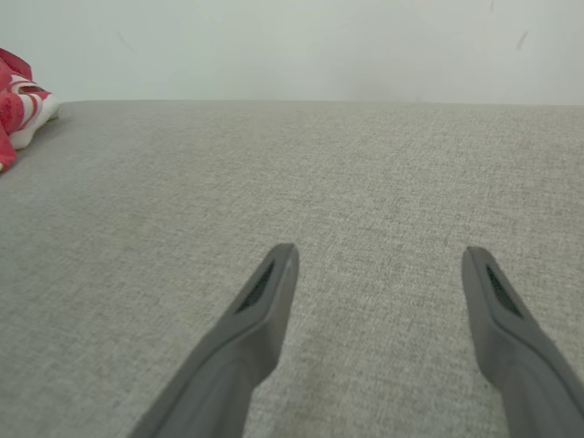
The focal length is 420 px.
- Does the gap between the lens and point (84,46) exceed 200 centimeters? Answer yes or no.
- no
